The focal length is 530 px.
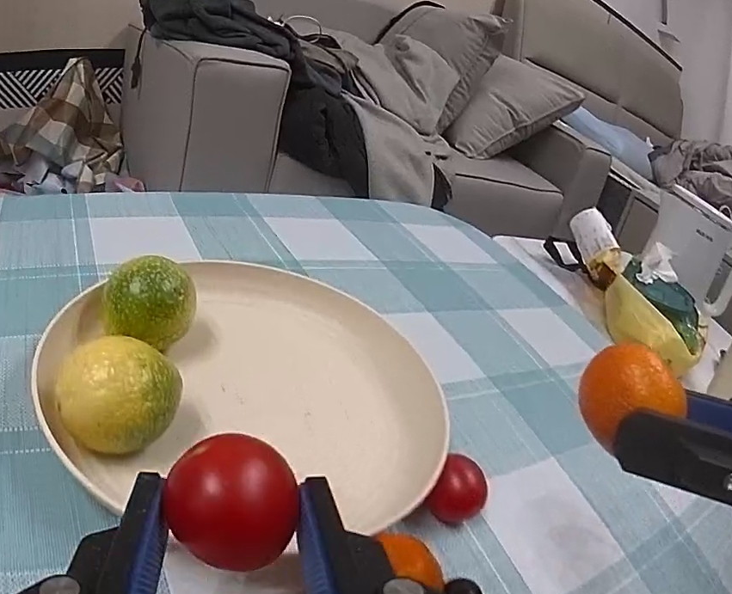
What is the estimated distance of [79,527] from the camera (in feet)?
0.52

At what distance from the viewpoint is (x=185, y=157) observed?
0.86 m

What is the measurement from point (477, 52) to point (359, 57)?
338 mm

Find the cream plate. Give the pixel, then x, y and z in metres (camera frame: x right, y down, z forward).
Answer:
[316,374], at (-0.026, 0.040, 0.275)

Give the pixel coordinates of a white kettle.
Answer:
[703,254]

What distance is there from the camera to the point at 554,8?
1.78 m

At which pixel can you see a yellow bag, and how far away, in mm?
[651,318], 611 mm

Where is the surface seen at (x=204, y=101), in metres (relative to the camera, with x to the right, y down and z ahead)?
(-0.253, -0.334, 0.814)

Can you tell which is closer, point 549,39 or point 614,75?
point 549,39

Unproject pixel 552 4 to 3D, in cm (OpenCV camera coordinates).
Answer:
(80.3, -113.9, 176.7)

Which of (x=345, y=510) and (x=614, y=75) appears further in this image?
(x=614, y=75)

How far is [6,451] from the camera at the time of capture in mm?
172

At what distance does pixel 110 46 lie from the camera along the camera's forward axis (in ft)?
3.95

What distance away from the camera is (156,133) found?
3.272 feet

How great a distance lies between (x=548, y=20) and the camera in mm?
1789

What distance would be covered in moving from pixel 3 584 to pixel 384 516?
14.8 cm

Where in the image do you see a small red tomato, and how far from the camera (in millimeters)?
(458, 487), 216 millimeters

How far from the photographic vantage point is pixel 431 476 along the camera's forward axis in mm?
209

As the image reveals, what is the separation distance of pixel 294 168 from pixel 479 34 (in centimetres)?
69.9

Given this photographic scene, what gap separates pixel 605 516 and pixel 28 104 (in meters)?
1.47

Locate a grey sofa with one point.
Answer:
(497, 190)

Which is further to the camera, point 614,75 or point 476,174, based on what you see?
point 614,75
